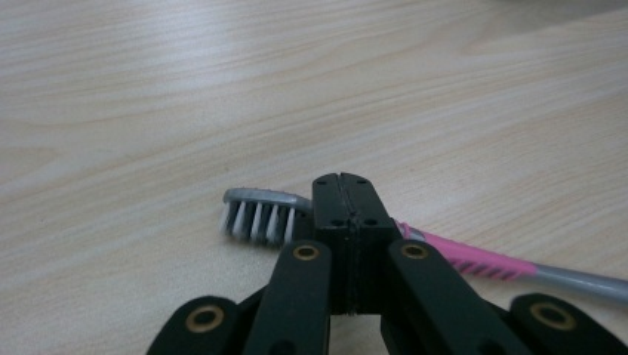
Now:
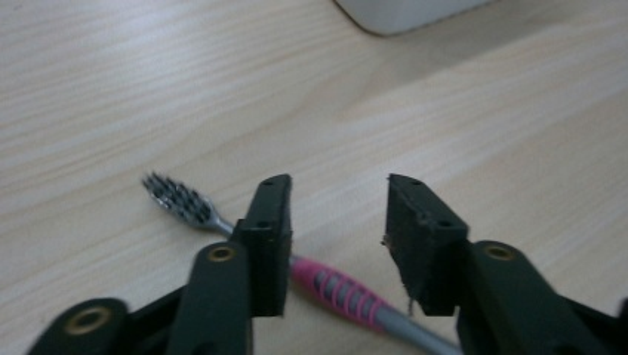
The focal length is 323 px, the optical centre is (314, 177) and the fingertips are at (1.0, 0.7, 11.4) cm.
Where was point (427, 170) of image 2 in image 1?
[548, 99]
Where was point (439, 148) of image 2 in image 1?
[558, 83]
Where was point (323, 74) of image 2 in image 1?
[443, 19]
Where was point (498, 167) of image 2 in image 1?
[618, 103]
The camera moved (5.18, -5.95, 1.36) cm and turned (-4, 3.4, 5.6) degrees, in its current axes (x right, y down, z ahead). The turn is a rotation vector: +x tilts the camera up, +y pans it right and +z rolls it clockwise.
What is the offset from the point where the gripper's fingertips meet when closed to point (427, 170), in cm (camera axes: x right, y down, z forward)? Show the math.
In image 1: (548, 99)
Lens distortion: small
Without the rotation = (548, 99) rotated by (4, -3.4, -5.6) degrees = (515, 57)
Parallax in y = 57 − 170 = -113 px
Pixels from centre = 57 − 177 = -120 px
Depth = (focal length × move down − pixels from centre × move ahead) / parallax = (323 × (-5.95) − (-120) × 1.36) / (-113) = (-1921.85 − (-163.2)) / (-113) = -1758.65 / (-113) = 15.6 cm
Right of the camera = (x − centre x) × depth / focal length = (427 − 314) × 15.6 / 323 = 5.5 cm
Down from the camera = (y − centre y) × depth / focal length = (170 − 177) × 15.6 / 323 = -0.3 cm
Offset = (right, down, depth) − fingertips = (5.5, -0.3, 15.6) − (1.0, 0.7, 11.4) = (4.5, -1.0, 4.2) cm
Is that point where the fingertips would close? no
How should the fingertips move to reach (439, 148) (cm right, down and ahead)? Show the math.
In image 1: (558, 83)
Lens distortion: small
Without the rotation = (558, 83) rotated by (4, -3.4, -5.6) degrees = (524, 40)
Parallax in y = 40 − 148 = -108 px
Pixels from centre = 40 − 177 = -137 px
Depth = (focal length × move down − pixels from centre × move ahead) / parallax = (323 × (-5.95) − (-137) × 1.36) / (-108) = (-1921.85 − (-186.32)) / (-108) = -1735.53 / (-108) = 16.1 cm
Right of the camera = (x − centre x) × depth / focal length = (439 − 314) × 16.1 / 323 = 6.2 cm
Down from the camera = (y − centre y) × depth / focal length = (148 − 177) × 16.1 / 323 = -1.4 cm
Offset = (right, down, depth) − fingertips = (6.2, -1.4, 16.1) − (1.0, 0.7, 11.4) = (5.2, -2.1, 4.7) cm
Is that point where the fingertips would close? no
